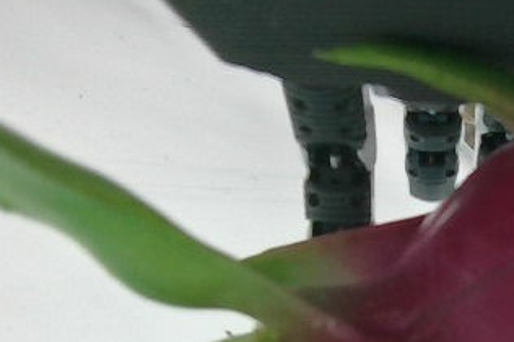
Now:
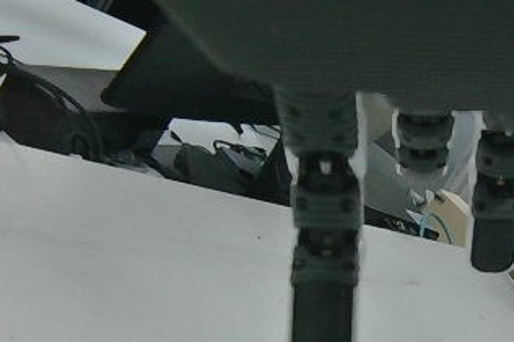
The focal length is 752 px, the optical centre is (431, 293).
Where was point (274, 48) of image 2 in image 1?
on the gripper
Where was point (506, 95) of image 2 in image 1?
on the gripper
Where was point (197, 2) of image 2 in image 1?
on the gripper
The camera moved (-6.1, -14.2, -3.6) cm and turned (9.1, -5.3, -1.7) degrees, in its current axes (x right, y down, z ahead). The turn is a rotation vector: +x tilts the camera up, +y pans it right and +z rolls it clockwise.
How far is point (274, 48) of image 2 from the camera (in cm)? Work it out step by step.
Same point in image 1: it moves with the camera, so can't triangulate
Estimated depth ≈ 9.2 cm
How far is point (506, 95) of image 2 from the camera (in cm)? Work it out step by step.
Same point in image 1: it moves with the camera, so can't triangulate
Estimated depth ≈ 9.8 cm
